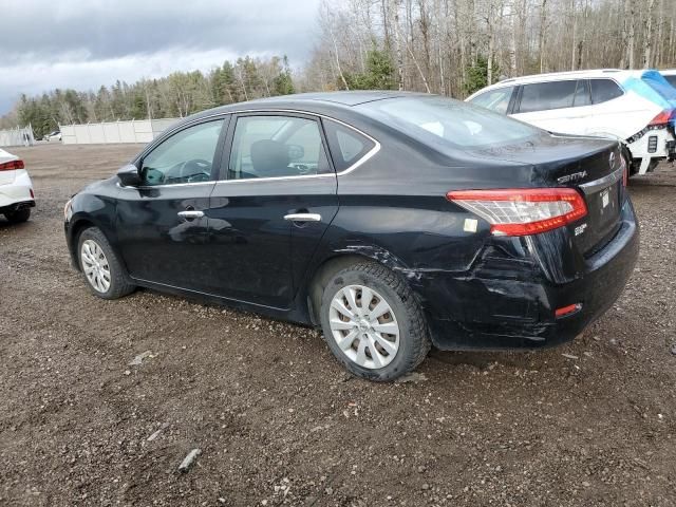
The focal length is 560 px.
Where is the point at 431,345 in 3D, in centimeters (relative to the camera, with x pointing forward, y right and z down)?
(327, 55, 54)

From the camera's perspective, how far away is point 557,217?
260 centimetres

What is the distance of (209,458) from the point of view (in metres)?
2.76

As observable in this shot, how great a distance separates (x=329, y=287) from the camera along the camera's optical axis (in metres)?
3.27

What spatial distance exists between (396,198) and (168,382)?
6.14ft

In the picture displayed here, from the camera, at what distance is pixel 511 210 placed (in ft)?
8.48

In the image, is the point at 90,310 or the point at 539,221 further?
the point at 90,310

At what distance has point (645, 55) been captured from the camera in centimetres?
3531

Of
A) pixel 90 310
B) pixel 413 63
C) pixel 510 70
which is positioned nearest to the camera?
pixel 90 310

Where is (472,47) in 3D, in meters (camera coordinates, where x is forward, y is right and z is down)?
(32.28, 7.80, -11.97)

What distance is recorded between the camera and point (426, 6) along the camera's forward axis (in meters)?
38.2

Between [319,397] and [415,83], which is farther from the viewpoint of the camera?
[415,83]

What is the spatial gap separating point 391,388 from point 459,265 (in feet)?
3.06

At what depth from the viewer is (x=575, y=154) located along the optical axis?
286 cm

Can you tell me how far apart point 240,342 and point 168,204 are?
114 centimetres

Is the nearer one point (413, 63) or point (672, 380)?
point (672, 380)

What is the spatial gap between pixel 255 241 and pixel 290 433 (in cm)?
123

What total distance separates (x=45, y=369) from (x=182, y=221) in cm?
137

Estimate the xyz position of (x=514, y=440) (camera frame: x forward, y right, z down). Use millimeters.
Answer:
(2701, 858, 909)

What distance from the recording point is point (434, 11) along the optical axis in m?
38.8

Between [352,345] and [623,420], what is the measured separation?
148 centimetres

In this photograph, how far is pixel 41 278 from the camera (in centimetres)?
601

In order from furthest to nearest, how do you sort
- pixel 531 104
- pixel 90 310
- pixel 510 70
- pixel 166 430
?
pixel 510 70
pixel 531 104
pixel 90 310
pixel 166 430
